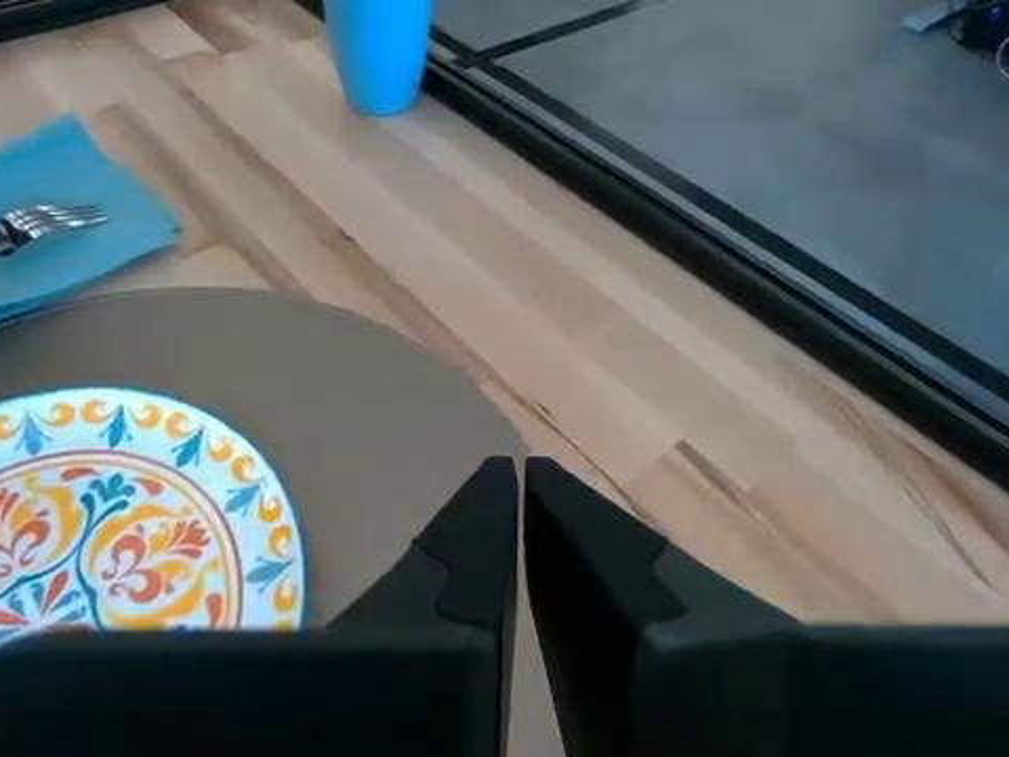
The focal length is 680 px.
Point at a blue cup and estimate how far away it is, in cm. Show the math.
Pixel: (373, 32)
Edges: (335, 57), (425, 57)
Span in the image = 425 − 335 = 90 px
Actual span ≈ 6.3 cm
Distance from the camera = focal length × actual span / span in the image = 680 × 6.3 / 90 = 47.6 cm
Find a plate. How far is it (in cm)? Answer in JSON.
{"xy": [85, 507], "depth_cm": 28.1}
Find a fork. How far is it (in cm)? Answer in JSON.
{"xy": [36, 221], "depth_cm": 39.1}
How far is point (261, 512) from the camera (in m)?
0.28
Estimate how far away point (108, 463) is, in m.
0.29
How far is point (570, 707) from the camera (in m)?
0.08
